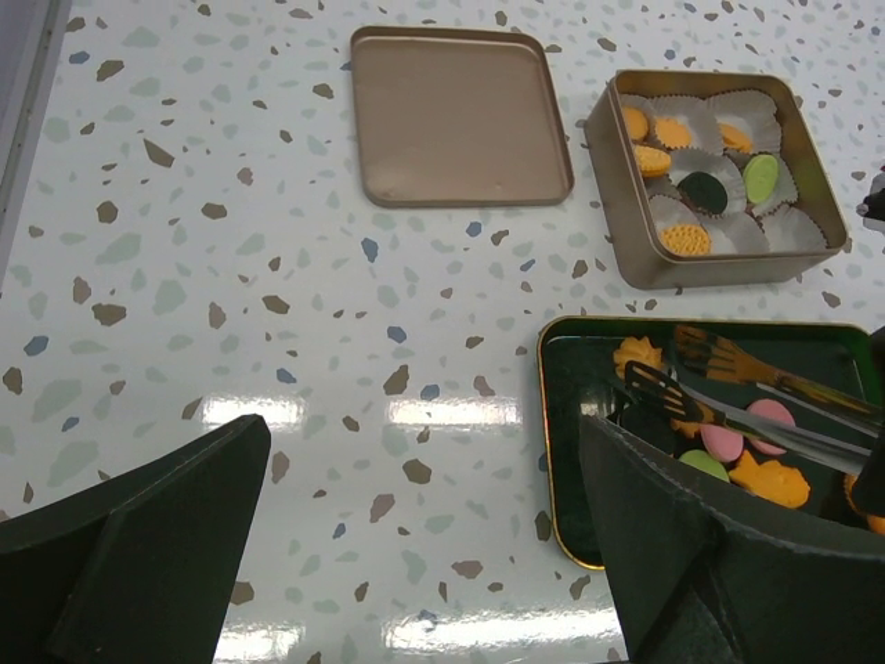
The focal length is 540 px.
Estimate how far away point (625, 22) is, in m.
0.565
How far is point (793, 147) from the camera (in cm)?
48.8
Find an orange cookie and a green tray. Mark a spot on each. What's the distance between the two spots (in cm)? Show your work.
Orange cookie: at (776, 483), depth ≈ 40.4 cm
Green tray: at (575, 346), depth ≈ 43.0 cm
Offset in the image plane ≈ 18.0 cm
Depth offset = 43.0 - 40.4 = 2.6 cm
Total distance = √(offset in the image plane² + depth offset²) = √(18.0² + 2.6²) = 18.2 cm
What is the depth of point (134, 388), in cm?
36.3
